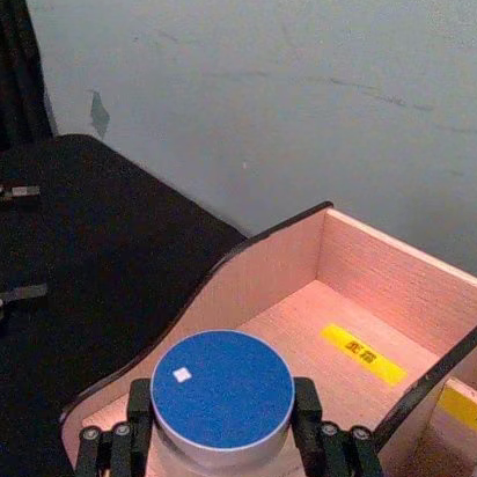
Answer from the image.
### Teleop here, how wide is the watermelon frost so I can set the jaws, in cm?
5 cm.

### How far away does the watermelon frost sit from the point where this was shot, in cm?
14 cm.

